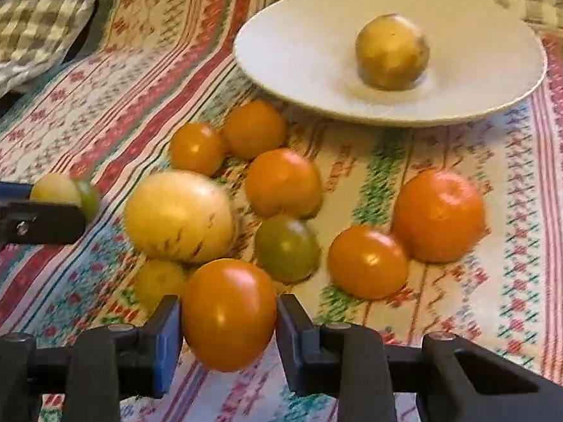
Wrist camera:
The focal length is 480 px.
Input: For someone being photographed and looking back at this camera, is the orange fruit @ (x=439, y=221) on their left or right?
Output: Left
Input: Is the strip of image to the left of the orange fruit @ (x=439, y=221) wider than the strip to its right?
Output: Yes
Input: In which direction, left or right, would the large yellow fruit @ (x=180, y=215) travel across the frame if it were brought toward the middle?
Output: Right
